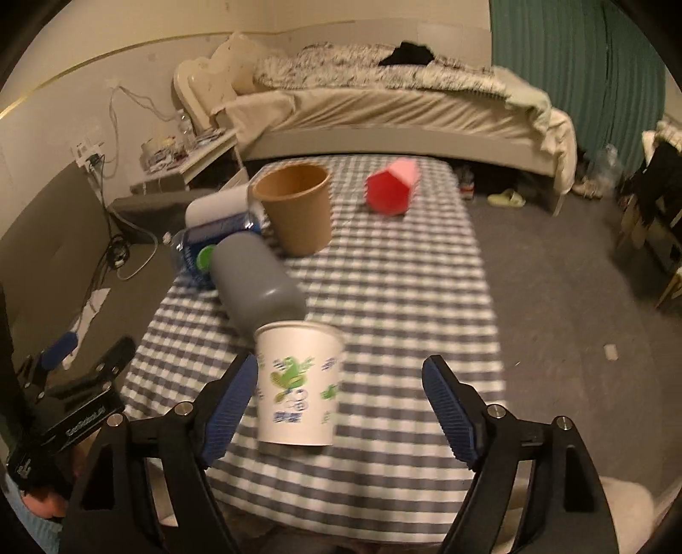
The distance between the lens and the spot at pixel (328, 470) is 162 millimeters.
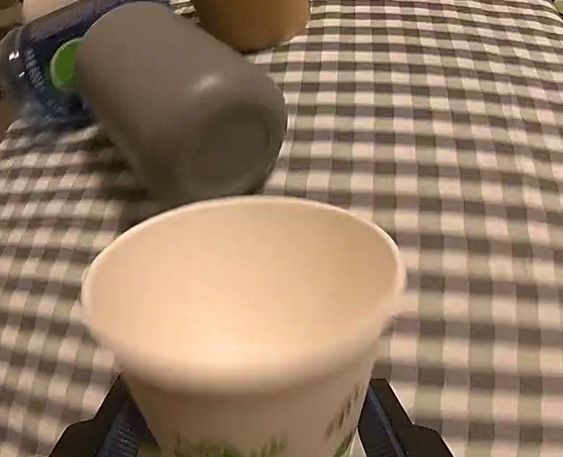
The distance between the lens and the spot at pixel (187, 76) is 161 millimeters.
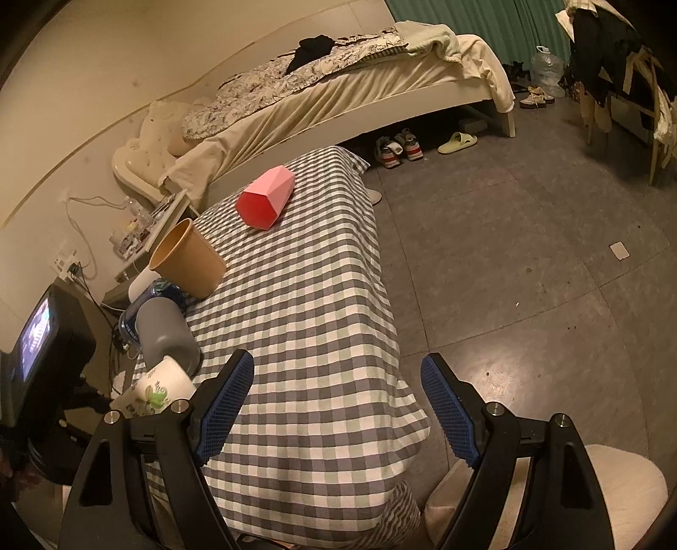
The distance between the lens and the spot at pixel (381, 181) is 1215 millimeters.
